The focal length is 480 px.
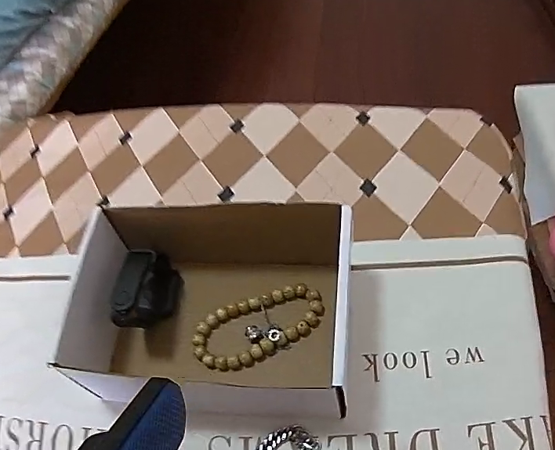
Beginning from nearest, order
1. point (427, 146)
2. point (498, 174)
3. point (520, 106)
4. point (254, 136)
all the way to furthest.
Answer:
1. point (498, 174)
2. point (427, 146)
3. point (254, 136)
4. point (520, 106)

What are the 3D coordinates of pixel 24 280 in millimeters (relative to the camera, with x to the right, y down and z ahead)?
(-233, 46, 395)

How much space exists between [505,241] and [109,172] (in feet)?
1.193

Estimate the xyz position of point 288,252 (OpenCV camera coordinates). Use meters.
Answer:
(0.008, 0.020, 0.348)

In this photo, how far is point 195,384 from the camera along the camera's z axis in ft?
0.812

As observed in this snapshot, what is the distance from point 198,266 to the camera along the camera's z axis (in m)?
0.370

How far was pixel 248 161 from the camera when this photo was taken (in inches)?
16.98

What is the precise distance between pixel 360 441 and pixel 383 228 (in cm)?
16.5

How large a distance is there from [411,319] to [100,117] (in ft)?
1.287

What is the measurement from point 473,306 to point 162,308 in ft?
0.736

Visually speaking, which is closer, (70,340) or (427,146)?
(70,340)

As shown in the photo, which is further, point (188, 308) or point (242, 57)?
point (242, 57)

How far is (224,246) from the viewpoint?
1.148 feet

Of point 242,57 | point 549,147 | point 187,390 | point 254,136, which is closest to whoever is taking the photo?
point 187,390

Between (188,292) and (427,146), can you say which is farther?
(427,146)

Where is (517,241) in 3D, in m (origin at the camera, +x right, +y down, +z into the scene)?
(0.187, 0.012, 0.345)

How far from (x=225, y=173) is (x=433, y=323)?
22.0cm

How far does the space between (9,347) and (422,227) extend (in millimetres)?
358

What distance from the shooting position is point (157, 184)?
432 millimetres

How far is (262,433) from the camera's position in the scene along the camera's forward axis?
0.958ft

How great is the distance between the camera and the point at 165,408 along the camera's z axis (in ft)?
0.328

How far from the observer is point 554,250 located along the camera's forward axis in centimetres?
60.0

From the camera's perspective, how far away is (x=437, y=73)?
3.837ft
